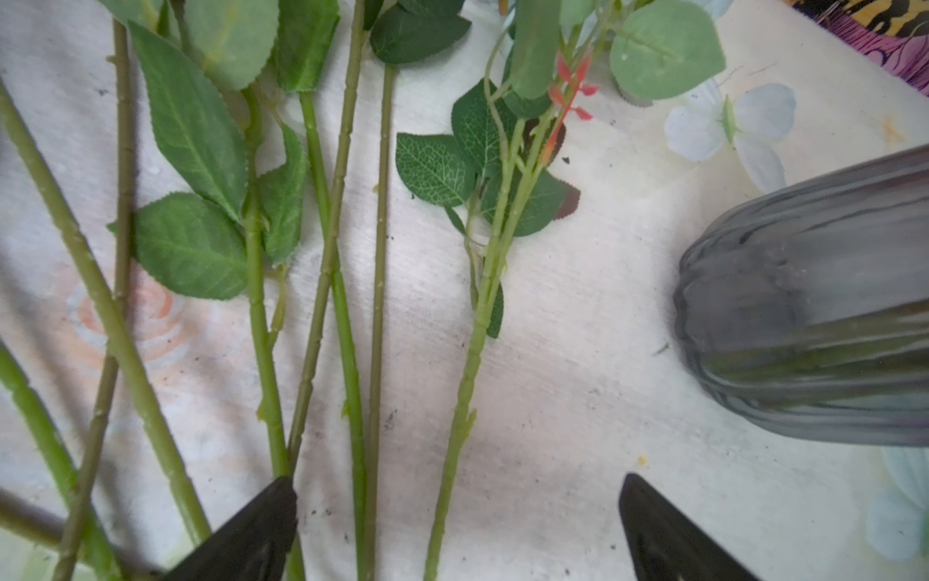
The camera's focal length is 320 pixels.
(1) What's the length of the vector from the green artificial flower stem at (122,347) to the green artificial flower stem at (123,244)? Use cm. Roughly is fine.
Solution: The distance from the green artificial flower stem at (122,347) to the green artificial flower stem at (123,244) is 4 cm.
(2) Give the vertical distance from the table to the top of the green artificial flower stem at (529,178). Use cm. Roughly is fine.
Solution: The top of the green artificial flower stem at (529,178) is 2 cm above the table.
